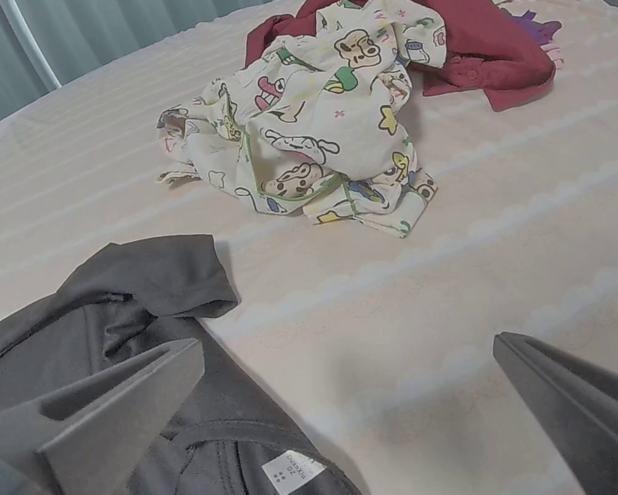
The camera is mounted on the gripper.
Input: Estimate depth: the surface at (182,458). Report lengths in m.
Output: 0.175m
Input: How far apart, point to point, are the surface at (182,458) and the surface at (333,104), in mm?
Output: 248mm
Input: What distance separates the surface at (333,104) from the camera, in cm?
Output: 20.8cm
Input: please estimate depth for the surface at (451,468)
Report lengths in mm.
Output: 143mm
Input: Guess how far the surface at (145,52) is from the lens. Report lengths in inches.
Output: 33.7in
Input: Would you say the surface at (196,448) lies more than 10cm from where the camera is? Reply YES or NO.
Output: YES
